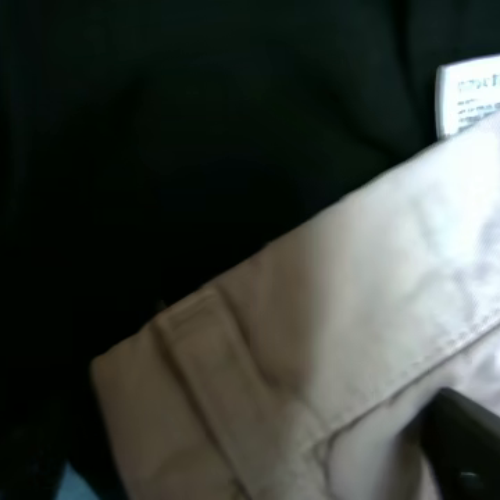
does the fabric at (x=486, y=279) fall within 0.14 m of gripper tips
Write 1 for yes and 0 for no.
1

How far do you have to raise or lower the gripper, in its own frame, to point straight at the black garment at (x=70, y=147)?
0.055 m up

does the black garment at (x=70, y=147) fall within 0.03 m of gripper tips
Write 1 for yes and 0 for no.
0

